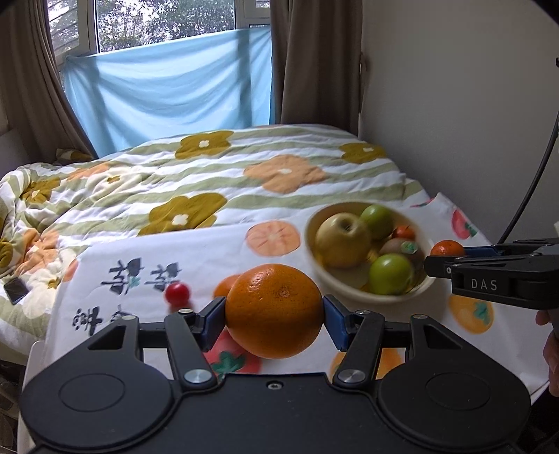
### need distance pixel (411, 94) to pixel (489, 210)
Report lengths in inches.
It comes to 24.4 inches.

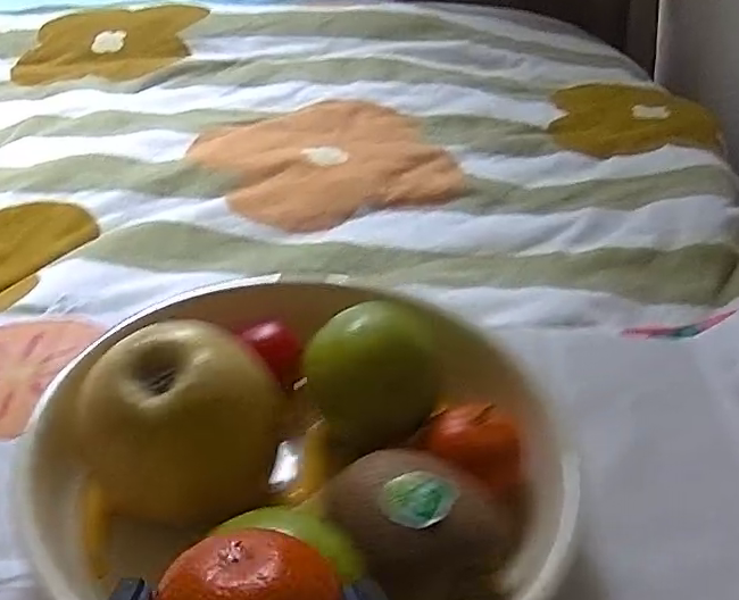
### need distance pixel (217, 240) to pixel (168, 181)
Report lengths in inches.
It comes to 4.8 inches.

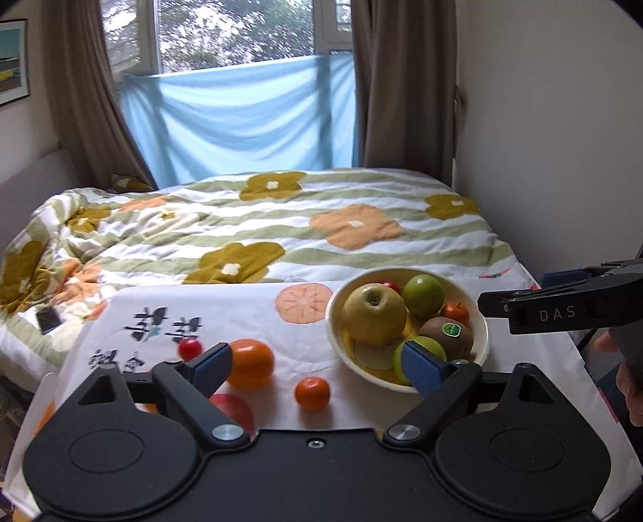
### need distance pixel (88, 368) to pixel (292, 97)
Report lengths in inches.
It comes to 59.2 inches.

